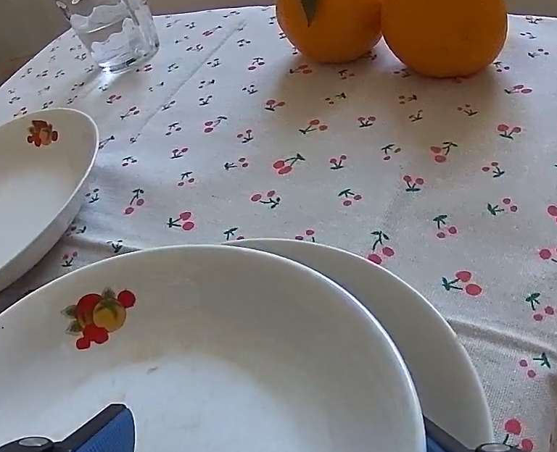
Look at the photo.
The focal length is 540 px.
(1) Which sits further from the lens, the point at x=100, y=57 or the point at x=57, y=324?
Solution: point at x=100, y=57
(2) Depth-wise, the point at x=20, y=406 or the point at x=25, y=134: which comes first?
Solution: point at x=20, y=406
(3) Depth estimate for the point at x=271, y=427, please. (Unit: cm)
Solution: 14.6
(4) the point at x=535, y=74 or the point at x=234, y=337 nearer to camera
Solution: point at x=234, y=337
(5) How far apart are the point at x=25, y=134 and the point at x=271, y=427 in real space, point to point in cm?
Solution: 32.2
